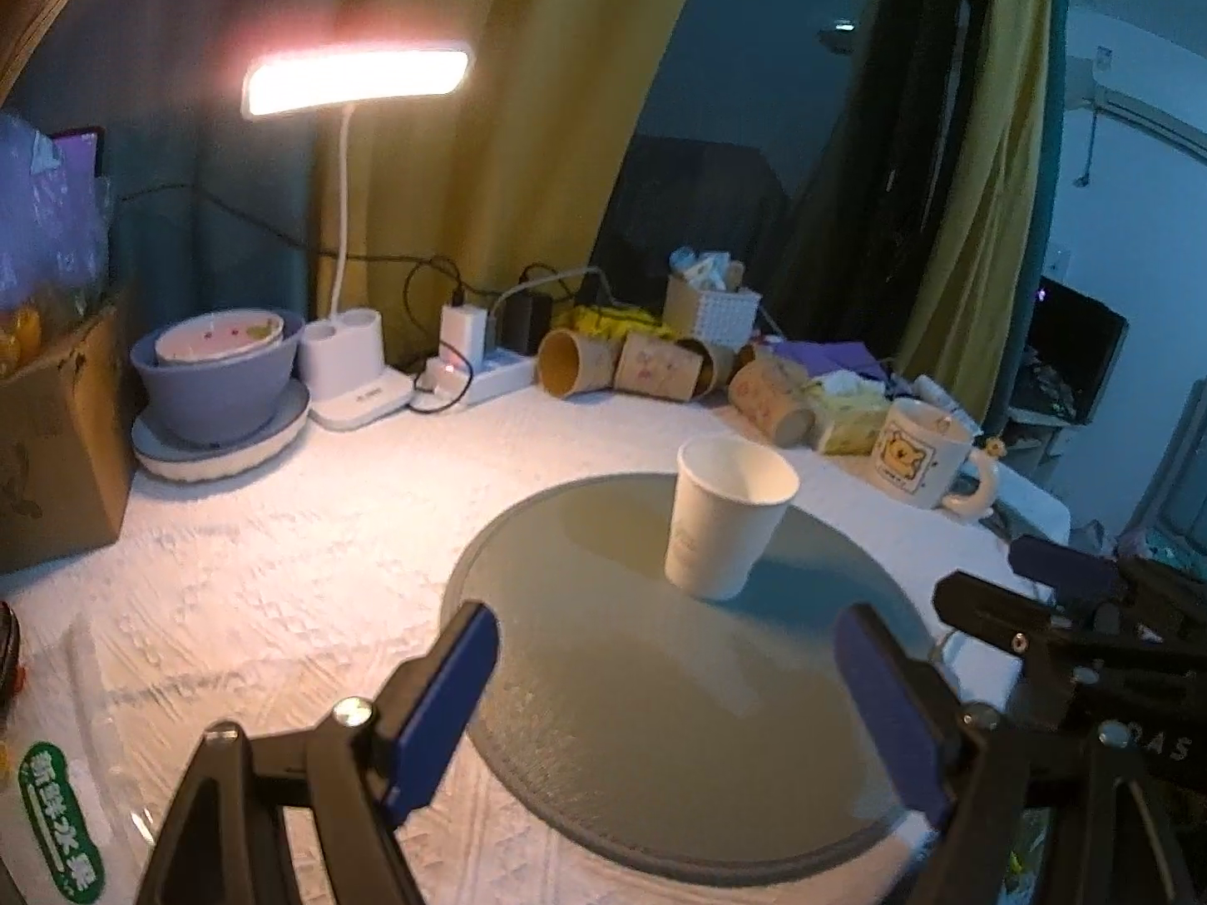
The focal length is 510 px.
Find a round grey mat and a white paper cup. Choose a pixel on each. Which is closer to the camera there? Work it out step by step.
Round grey mat: at (630, 732), depth ≈ 21.5 cm
White paper cup: at (728, 518), depth ≈ 26.6 cm
Depths: 21.5 < 26.6
Closer to the camera: round grey mat
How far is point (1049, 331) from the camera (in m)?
1.445
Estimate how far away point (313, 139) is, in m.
0.273
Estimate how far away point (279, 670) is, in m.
0.183
